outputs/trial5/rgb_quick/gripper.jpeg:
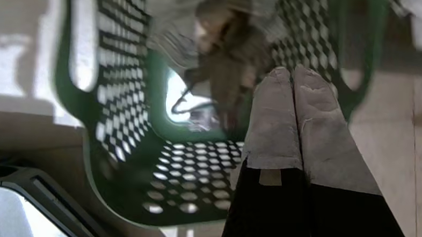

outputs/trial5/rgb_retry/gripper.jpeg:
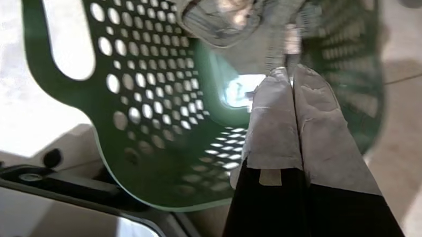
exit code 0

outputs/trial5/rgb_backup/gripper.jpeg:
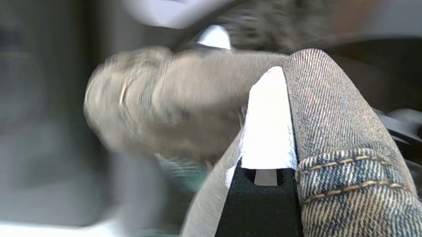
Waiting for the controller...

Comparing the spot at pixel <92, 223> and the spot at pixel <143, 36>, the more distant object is the spot at pixel <92, 223>.
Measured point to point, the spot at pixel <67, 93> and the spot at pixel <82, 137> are 11 cm apart.
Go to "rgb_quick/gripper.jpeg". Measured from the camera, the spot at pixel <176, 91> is 60 cm away.
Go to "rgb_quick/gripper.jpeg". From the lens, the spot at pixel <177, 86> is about 60 cm away.
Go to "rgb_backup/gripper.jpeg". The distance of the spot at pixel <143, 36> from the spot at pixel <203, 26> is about 5 cm.
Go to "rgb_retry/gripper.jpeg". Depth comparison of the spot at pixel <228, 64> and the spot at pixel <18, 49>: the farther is the spot at pixel <18, 49>.
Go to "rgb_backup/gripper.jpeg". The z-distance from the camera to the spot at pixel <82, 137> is 56 cm.
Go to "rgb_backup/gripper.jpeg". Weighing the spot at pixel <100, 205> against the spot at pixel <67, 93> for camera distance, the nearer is the spot at pixel <67, 93>.
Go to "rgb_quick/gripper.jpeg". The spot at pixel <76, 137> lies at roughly 62 cm from the camera.
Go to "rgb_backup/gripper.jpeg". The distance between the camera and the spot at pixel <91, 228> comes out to 86 cm.
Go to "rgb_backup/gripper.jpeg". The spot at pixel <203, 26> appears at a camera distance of 28 cm.
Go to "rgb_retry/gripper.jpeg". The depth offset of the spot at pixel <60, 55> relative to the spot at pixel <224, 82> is 10 cm.
